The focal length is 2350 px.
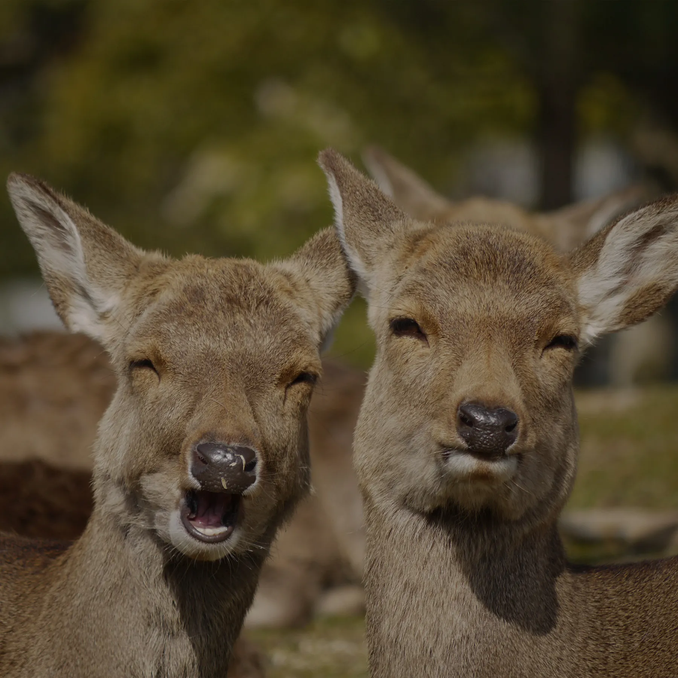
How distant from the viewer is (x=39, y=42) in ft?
232

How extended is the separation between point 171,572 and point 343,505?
8.56 m

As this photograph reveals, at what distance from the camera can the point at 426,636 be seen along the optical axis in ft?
30.3

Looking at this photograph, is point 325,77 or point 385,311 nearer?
point 385,311

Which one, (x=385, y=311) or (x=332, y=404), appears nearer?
(x=385, y=311)

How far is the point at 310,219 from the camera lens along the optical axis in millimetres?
38750

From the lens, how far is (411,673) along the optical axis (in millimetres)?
9187

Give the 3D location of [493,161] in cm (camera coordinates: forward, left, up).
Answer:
(4734, -312, 359)

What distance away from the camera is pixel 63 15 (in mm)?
69000

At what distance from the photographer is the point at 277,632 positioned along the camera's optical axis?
16.0 m

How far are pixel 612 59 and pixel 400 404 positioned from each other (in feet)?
87.9

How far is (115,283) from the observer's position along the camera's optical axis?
10.8m

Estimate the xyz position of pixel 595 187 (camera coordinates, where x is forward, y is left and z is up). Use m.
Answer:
(52.19, -5.71, 3.38)

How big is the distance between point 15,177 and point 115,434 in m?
1.51

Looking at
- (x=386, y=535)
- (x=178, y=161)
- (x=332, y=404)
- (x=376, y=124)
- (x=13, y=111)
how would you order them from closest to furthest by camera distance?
1. (x=386, y=535)
2. (x=332, y=404)
3. (x=376, y=124)
4. (x=178, y=161)
5. (x=13, y=111)

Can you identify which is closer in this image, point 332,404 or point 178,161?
point 332,404

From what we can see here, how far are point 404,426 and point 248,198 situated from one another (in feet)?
99.6

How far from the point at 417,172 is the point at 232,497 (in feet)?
96.0

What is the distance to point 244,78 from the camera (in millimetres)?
44062

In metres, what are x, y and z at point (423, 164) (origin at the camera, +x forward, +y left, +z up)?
(38.41, -1.38, 2.86)

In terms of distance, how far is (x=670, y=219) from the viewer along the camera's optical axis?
10562mm

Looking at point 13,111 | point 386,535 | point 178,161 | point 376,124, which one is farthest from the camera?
point 13,111

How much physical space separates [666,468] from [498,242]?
1145 centimetres
